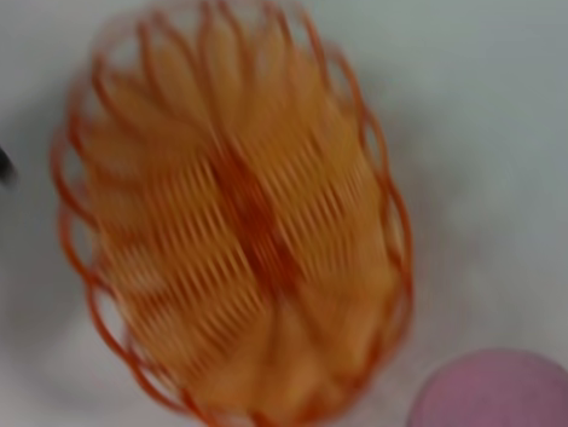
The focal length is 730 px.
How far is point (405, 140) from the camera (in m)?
0.311
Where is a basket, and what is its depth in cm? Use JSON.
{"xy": [233, 196], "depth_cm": 30.8}
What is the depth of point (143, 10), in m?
0.371
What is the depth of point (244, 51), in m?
0.315
